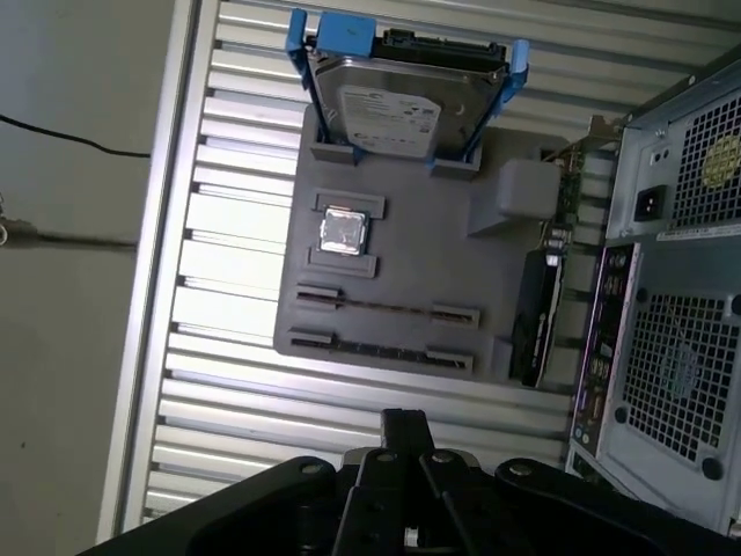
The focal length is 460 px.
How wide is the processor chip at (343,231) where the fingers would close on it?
approx. 3.5cm
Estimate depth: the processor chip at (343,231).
approx. 35.8cm
